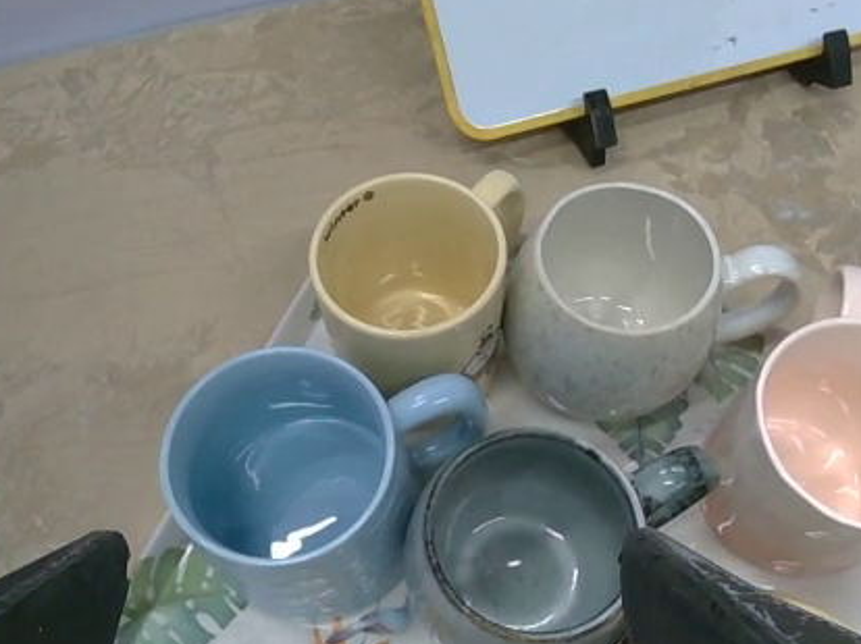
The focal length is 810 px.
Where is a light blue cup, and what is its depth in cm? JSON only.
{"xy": [292, 468], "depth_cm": 37.9}
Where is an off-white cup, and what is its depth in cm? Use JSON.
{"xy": [408, 252], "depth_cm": 37.4}
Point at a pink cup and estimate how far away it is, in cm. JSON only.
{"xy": [855, 447], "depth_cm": 35.4}
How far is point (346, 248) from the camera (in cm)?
35.4
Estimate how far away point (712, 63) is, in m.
0.452
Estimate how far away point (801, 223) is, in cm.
44.7
